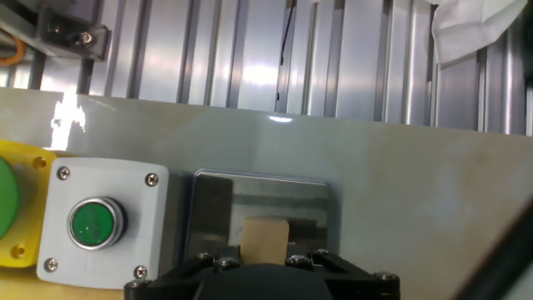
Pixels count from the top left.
How far does the green button at [93, 223] lie from the point of view of this shot? [centimetres] Just the number. -> 20.6
Set the gripper width for the green button at [93, 223]: how wide is it? [centimetres] Just the number. -> 2.3
